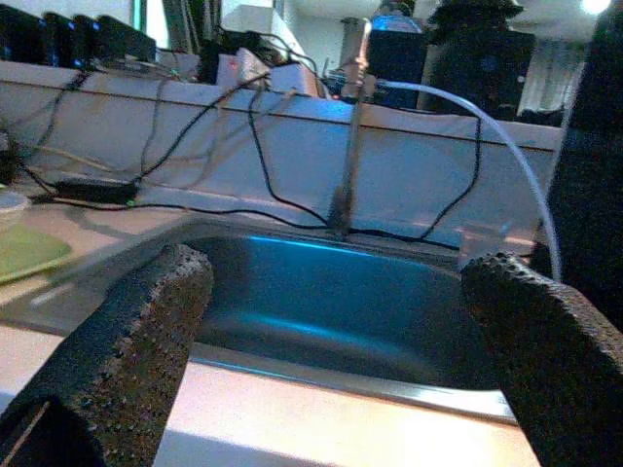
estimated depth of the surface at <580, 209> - 46.9 centimetres
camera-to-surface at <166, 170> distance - 75.0 centimetres
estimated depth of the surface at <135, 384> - 6.4 centimetres
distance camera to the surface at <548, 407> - 7.3 centimetres
